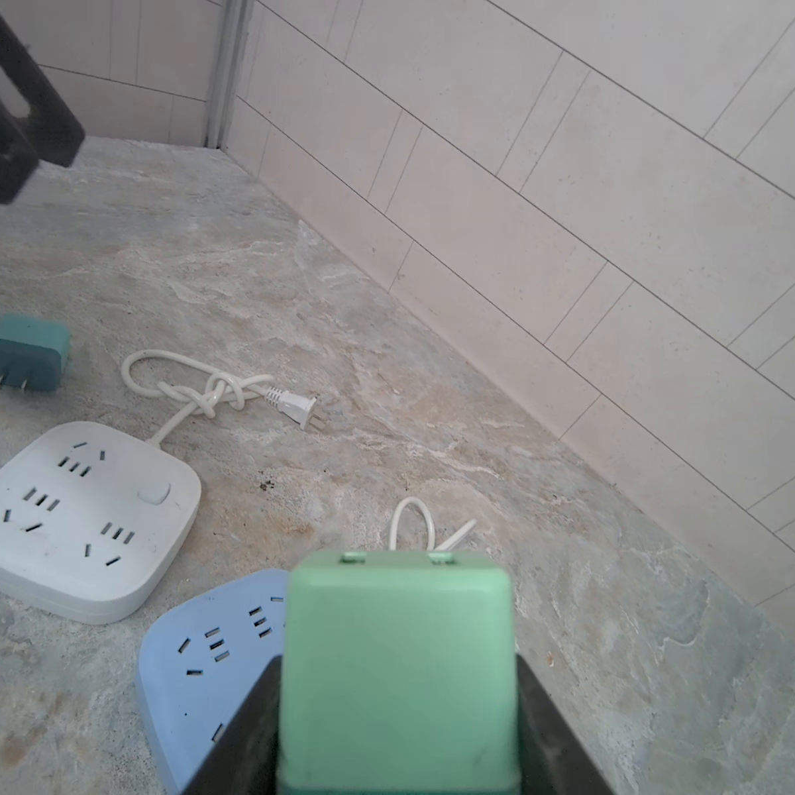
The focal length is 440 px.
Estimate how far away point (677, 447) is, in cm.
56.7
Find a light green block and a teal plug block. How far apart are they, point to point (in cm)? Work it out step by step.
Light green block: at (397, 666), depth ≈ 7.3 cm
Teal plug block: at (26, 343), depth ≈ 30.3 cm
Difference in the image plane ≈ 26.1 cm
Depth difference = 30.3 − 7.3 = 23.0 cm
Total distance = √(difference in the image plane² + depth difference²) = √(26.1² + 23.0²) = 34.8 cm
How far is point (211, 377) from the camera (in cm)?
38.5
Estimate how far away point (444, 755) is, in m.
0.07
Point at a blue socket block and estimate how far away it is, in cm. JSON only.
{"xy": [207, 650], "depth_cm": 22.9}
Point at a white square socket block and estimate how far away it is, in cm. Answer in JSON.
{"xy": [75, 525], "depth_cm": 24.1}
